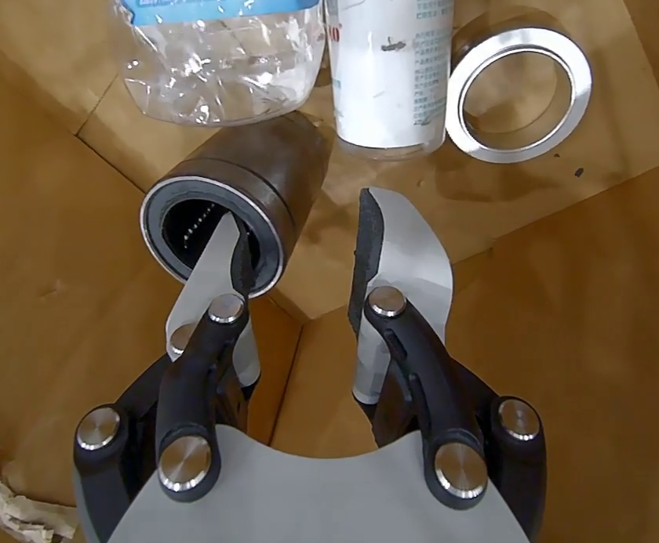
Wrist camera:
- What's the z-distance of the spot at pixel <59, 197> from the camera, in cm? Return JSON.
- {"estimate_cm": 16.9}
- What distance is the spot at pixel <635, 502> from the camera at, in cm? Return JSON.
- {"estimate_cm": 9.6}
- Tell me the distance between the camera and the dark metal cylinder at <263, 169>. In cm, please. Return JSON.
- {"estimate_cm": 12.3}
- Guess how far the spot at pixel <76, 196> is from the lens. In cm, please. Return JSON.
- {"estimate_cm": 17.5}
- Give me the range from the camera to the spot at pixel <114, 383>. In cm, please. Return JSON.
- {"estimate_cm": 16.3}
